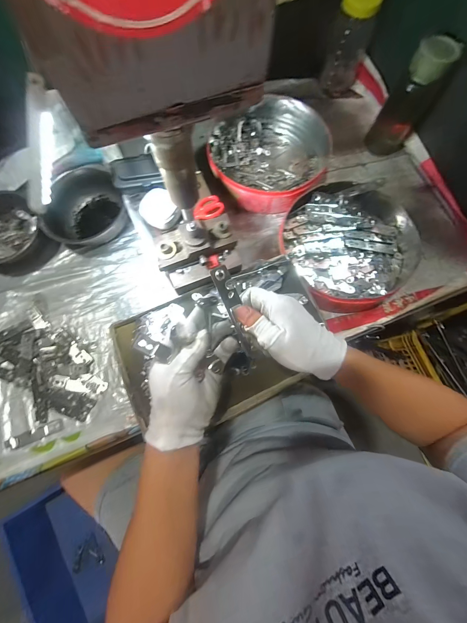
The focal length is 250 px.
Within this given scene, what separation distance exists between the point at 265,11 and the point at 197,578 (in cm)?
48.7

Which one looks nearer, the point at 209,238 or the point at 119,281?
the point at 209,238

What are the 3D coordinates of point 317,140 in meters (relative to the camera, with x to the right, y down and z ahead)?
(0.187, -0.380, 0.559)

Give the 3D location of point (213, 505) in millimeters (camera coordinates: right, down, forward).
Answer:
(-28, 266, 348)

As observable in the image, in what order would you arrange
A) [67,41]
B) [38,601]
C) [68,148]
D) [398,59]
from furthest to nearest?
[38,601] → [398,59] → [68,148] → [67,41]

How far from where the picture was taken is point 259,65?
5.50 inches

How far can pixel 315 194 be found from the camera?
486 mm

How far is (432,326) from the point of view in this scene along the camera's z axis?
2.737 ft

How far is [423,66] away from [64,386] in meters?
0.809

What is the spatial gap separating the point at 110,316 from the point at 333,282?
42.7cm

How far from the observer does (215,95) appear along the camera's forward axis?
0.146m

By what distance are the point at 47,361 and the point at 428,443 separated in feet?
1.896

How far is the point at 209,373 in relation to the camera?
298 mm

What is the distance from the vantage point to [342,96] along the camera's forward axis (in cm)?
64.1

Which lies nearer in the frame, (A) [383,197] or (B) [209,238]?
(B) [209,238]

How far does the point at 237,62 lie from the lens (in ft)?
0.442

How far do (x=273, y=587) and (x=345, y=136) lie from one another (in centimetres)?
78.9

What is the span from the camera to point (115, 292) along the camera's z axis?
484 millimetres

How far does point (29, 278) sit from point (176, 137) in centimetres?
44.8

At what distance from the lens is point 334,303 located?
438 millimetres

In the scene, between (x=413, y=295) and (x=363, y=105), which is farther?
(x=363, y=105)

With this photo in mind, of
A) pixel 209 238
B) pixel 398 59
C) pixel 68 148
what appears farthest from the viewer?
pixel 398 59

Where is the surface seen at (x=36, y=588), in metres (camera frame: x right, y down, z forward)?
(-0.653, 0.915, 0.838)
